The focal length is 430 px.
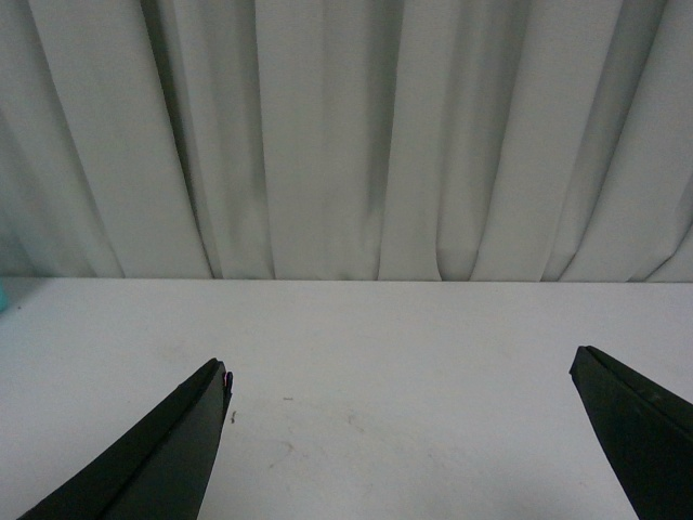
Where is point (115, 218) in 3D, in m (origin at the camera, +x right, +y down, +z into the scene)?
(-0.299, -0.061, 0.554)

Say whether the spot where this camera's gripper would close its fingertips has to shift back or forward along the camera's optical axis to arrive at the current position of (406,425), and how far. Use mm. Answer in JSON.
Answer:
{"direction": "forward", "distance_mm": 300}

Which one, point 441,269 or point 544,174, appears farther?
point 441,269

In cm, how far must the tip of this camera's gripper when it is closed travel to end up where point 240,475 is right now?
31.4

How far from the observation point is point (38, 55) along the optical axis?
448mm

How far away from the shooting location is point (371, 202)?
21.22 inches

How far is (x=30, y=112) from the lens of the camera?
18.80 inches

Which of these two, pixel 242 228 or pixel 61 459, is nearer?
pixel 61 459

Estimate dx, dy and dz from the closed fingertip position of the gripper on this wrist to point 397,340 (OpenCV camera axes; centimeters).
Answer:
(5.2, 6.6, 40.5)

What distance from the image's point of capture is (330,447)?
38.0 centimetres

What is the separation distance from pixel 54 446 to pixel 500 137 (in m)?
0.540

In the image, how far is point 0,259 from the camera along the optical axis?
0.613 metres

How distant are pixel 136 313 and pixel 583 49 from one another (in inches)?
22.86

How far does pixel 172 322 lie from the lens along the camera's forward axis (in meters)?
0.537

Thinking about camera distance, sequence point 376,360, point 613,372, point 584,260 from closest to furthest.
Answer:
point 613,372 → point 376,360 → point 584,260

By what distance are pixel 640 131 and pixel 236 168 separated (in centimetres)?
45.4

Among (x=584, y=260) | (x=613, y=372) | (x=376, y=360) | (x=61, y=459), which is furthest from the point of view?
(x=584, y=260)

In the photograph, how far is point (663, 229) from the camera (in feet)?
1.744

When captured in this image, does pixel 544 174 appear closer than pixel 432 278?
Yes

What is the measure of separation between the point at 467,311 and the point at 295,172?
27.6 cm

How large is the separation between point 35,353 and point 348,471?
386mm

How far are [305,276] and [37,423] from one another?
1.123ft

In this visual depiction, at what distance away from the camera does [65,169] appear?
519mm

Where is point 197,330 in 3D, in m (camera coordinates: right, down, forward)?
(-0.181, 0.080, 0.522)

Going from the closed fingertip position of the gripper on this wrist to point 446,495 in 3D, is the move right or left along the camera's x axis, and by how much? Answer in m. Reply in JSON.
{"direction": "right", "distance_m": 0.072}

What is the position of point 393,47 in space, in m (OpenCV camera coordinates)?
(0.048, -0.224, 0.440)

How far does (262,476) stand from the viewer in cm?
35.7
